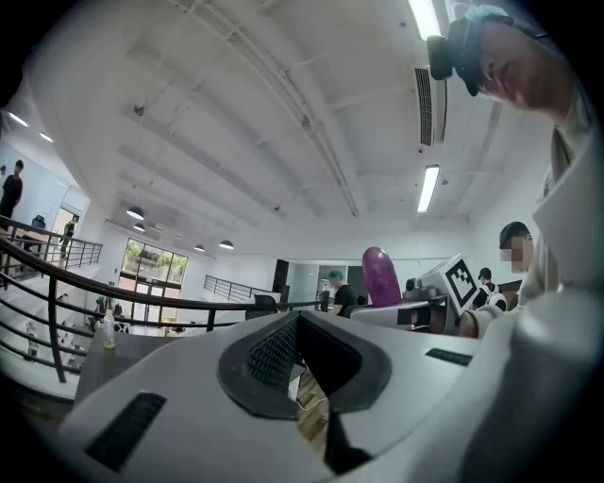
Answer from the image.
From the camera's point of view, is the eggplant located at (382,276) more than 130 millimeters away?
yes

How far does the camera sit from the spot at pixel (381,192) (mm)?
2959 millimeters

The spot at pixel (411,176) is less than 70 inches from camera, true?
no

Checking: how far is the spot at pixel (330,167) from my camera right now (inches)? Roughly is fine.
97 inches

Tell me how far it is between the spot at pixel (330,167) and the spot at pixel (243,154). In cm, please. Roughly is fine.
181 centimeters

